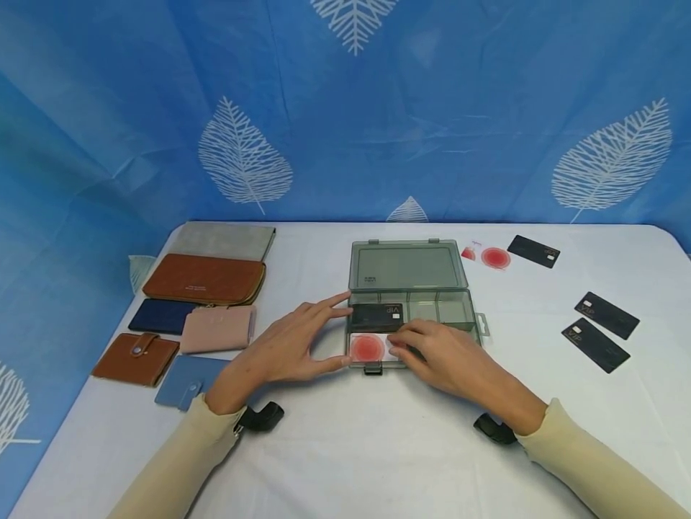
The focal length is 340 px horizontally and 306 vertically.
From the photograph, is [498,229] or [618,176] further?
[498,229]

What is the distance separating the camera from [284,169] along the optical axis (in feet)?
1.956

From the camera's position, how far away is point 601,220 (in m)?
0.626

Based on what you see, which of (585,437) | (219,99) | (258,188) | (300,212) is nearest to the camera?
(585,437)

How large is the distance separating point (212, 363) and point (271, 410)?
0.436 ft

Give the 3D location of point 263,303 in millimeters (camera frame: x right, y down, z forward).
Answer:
(-140, 84, 595)

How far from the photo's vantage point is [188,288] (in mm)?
600

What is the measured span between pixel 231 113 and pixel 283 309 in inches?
13.76

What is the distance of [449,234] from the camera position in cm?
66.1

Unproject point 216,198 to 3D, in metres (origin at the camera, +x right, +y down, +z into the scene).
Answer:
(-0.249, -0.131, 0.676)

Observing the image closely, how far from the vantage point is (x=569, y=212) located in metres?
0.626

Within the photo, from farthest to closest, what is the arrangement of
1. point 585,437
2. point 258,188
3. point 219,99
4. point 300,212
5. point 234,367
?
point 300,212 → point 258,188 → point 219,99 → point 234,367 → point 585,437

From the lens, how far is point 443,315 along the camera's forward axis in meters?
0.546

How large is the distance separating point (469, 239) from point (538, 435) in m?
0.390

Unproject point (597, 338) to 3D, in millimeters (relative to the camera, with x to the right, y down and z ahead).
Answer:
(391, 136, 494)

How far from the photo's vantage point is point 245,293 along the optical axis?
1.922 feet

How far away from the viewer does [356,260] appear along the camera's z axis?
2.060 ft

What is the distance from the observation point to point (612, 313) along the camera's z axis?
0.518 meters

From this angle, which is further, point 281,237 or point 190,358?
point 281,237

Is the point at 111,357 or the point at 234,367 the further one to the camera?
the point at 111,357

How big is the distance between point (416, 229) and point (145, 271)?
51.9 cm

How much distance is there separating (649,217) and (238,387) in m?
0.784

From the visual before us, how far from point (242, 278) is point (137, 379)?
220mm
